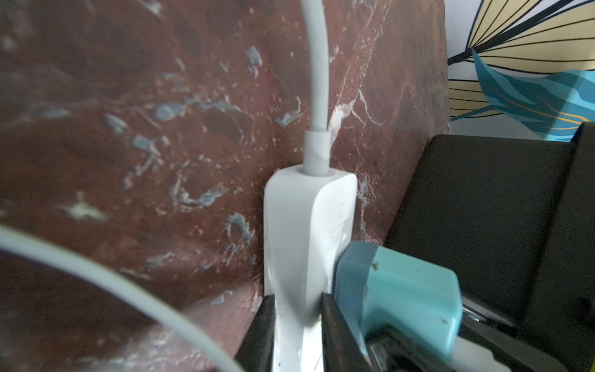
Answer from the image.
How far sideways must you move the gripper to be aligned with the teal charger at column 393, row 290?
right 0.038 meters
